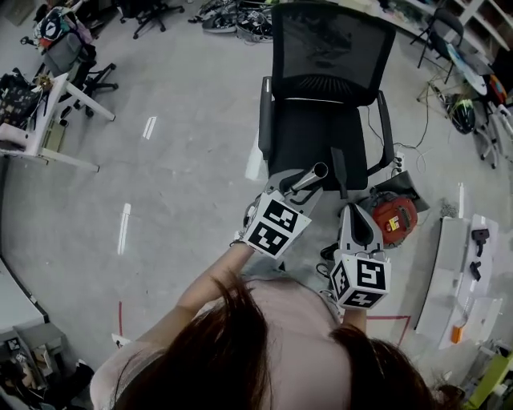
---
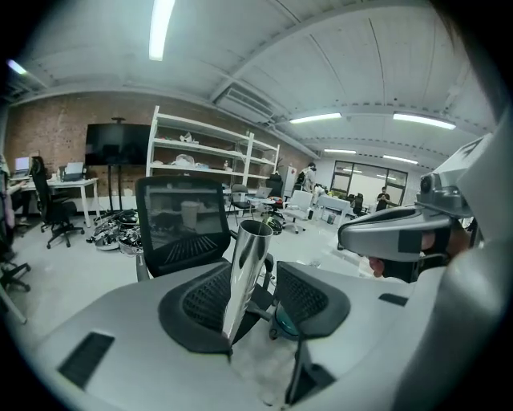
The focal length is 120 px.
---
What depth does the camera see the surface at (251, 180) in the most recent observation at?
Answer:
Around 400 cm.
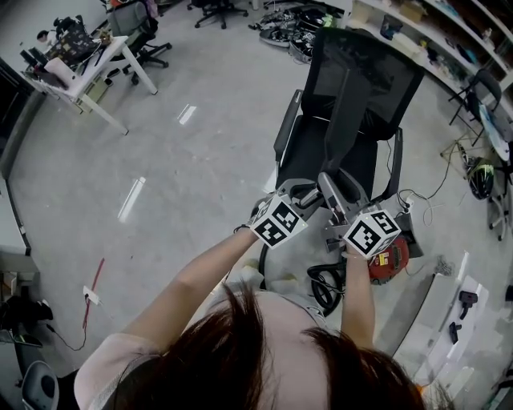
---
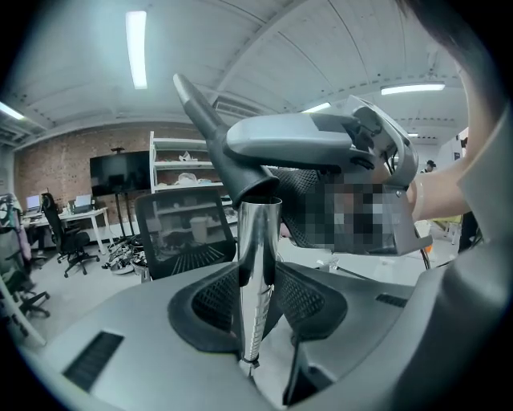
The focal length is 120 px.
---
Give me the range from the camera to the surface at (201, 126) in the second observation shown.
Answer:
Its depth is about 211 cm.
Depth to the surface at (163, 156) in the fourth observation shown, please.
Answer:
That's 169 cm.
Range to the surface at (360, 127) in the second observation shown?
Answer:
The depth is 257 cm.
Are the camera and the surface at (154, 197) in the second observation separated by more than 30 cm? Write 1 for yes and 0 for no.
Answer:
1
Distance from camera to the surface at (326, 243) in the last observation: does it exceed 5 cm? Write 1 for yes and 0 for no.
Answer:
1
